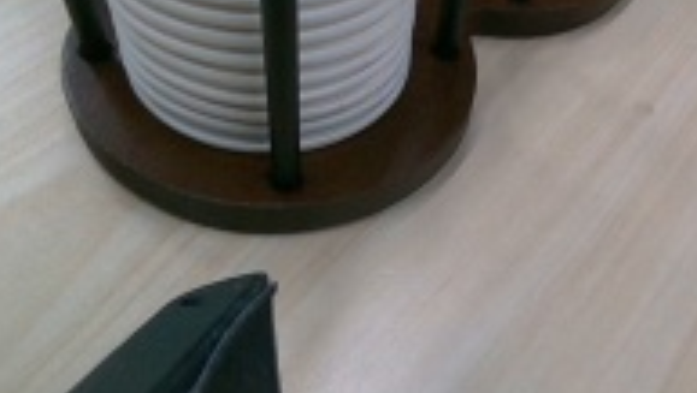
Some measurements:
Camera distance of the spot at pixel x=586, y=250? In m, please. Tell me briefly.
It's roughly 0.196 m from the lens.
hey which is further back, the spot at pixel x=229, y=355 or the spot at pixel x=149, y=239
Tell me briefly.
I think the spot at pixel x=149, y=239.
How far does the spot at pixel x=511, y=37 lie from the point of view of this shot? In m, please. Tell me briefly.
Maybe 0.247 m.
